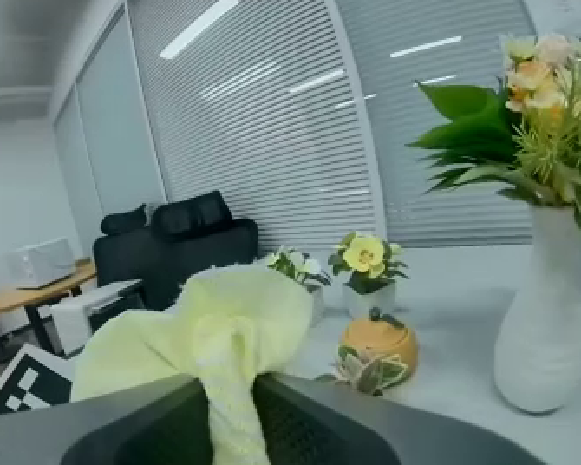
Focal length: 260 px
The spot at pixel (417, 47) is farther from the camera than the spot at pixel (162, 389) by 579 millimeters.
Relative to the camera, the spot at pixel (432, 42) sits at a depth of 628 millimeters.
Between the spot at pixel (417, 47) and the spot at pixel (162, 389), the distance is 916 millimeters.
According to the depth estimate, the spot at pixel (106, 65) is 1434 millimeters from the camera.
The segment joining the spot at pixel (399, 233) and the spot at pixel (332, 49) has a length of 618 millimeters.
